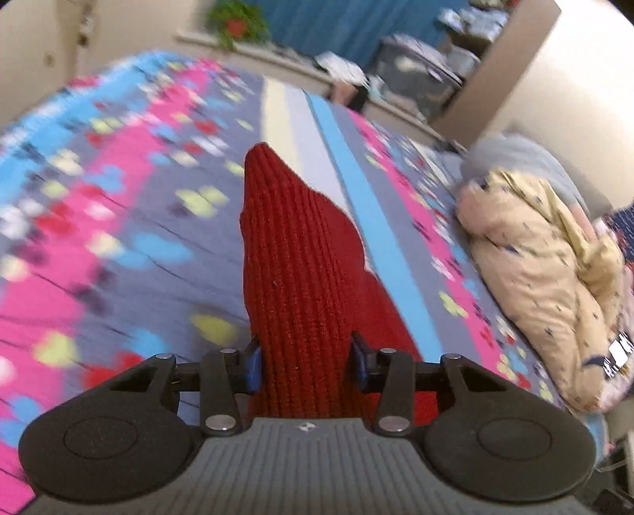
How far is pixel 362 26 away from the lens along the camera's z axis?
1731mm

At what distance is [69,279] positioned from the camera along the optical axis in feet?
0.822

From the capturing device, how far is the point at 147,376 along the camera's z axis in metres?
0.080

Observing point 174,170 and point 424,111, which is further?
point 424,111

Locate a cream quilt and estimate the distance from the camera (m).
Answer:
(546,277), 0.572 m

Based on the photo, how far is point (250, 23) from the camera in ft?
4.514

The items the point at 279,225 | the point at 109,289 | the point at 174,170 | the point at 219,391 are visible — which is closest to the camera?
the point at 219,391

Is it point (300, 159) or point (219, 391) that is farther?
point (300, 159)

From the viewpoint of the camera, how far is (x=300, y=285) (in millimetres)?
137

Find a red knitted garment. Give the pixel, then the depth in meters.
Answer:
(300,277), 0.139 meters

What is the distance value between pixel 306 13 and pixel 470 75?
1.319 metres

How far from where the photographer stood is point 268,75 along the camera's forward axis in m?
1.512

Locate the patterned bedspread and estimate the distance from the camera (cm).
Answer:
(118, 237), 32.0 cm

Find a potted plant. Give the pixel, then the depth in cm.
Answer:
(234, 20), 132.6 cm

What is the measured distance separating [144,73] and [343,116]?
82.7cm

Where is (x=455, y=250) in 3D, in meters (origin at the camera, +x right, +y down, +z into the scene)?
(0.410, -0.038, 0.756)

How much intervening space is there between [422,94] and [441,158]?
748mm

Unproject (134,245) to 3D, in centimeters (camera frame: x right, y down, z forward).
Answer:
(-22.0, -2.4, 32.5)

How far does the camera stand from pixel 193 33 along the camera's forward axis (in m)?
1.264

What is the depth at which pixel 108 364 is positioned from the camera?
0.223 metres

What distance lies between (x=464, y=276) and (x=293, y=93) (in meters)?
0.985
